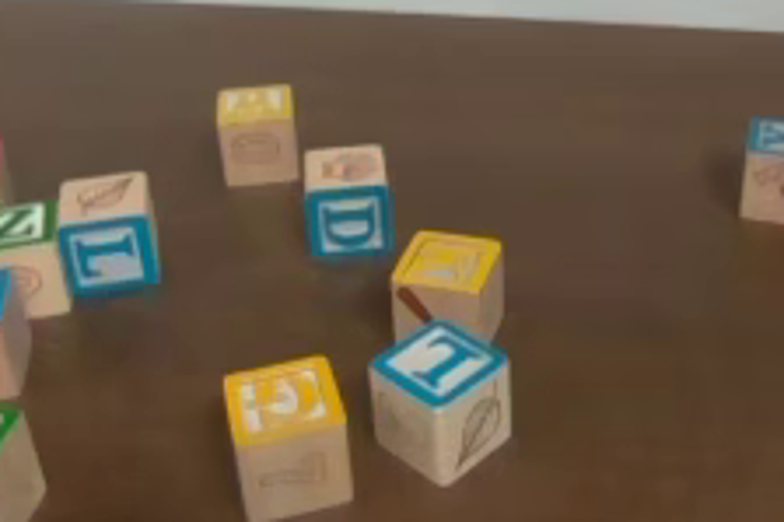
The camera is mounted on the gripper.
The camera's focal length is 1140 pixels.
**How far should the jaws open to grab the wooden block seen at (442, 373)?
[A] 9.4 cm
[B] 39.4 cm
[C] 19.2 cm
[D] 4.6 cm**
[D]

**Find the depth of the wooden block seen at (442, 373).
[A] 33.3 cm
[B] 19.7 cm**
[A]

